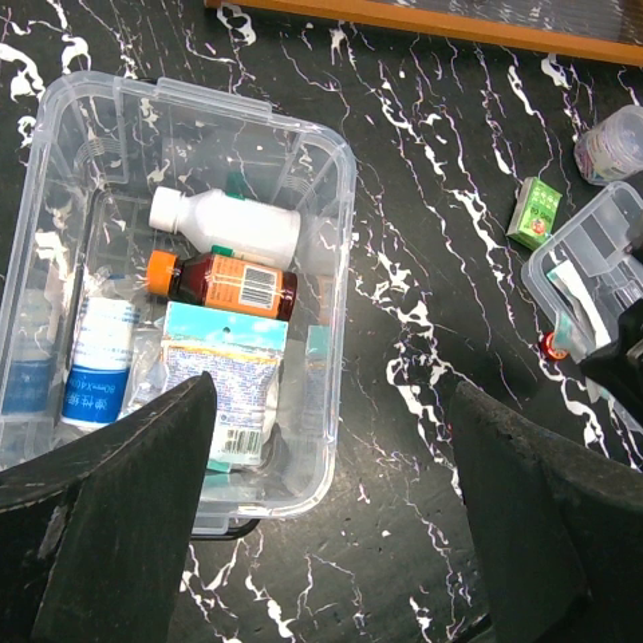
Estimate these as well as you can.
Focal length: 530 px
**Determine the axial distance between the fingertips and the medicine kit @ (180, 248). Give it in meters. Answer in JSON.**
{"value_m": 0.209}

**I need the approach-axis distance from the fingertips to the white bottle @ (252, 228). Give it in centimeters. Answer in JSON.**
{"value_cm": 20.0}

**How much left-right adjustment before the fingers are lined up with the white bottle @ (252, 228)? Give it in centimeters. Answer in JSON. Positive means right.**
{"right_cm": -5.7}

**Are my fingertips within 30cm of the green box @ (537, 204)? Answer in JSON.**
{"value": false}

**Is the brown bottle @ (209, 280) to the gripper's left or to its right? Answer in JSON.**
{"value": "left"}

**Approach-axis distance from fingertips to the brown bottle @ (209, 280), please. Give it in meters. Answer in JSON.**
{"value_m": 0.163}

